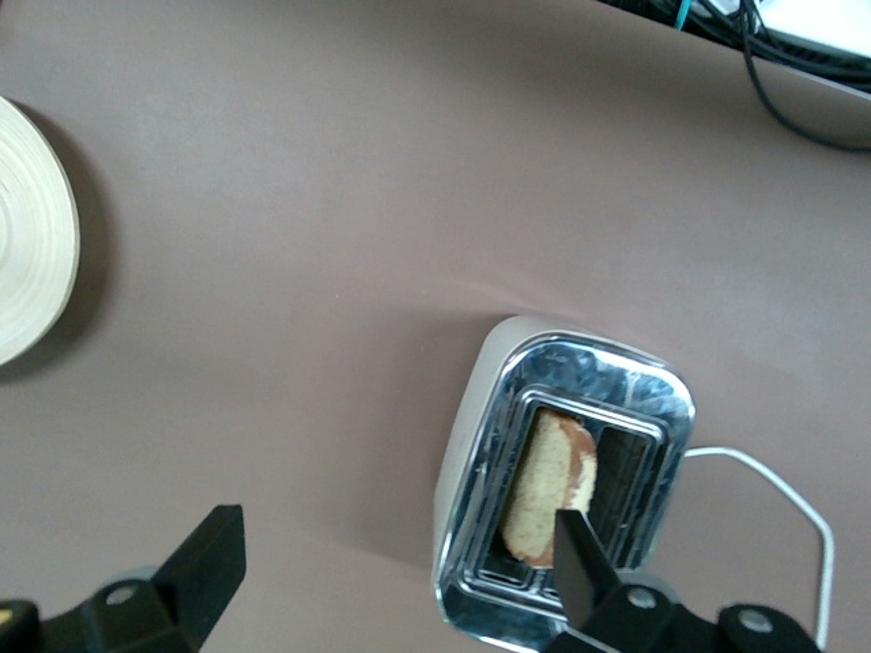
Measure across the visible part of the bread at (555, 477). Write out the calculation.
Actual span ≈ 10.4 cm
Endpoints: (528, 562), (575, 420)
Span in the image = sqrt((575 - 528)^2 + (562 - 420)^2) = 150 px
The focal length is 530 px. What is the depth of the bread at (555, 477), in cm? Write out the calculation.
Distance = focal length * actual span / span in the image = 530 * 10.4 / 150 = 36.7 cm
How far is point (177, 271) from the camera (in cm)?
54.7
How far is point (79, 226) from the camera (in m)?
0.543
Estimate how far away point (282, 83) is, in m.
0.527
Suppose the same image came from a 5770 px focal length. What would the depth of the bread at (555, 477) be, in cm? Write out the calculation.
Distance = focal length * actual span / span in the image = 5770 * 10.4 / 150 = 400.1 cm
